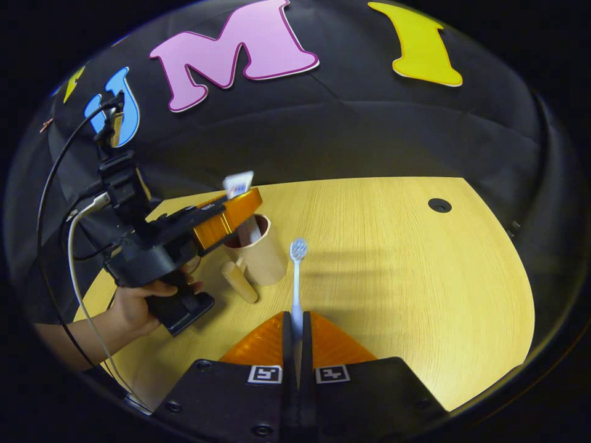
The spot at pixel (185, 193) sits deeper in the scene than the yellow wood-grain desktop near (404, 277), by 40.2 cm.
Of the spot at pixel (276, 211) and the cup near (260, 255), the one farther from the camera is the spot at pixel (276, 211).
Subtracting the depth of the spot at pixel (439, 282) from that of the spot at pixel (191, 120) gives 16.5 cm.
Of the spot at pixel (152, 160) and the spot at pixel (237, 255), the camera is closer to the spot at pixel (237, 255).
